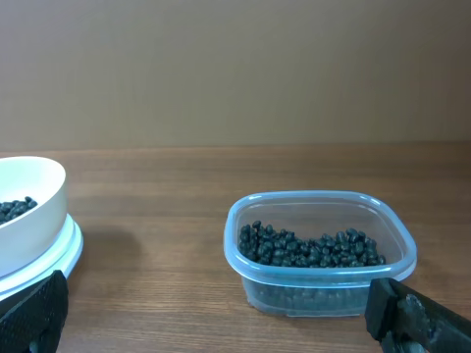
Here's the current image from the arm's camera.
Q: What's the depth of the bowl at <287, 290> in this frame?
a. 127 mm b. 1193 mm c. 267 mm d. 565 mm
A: c
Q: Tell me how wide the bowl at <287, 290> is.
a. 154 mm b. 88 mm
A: a
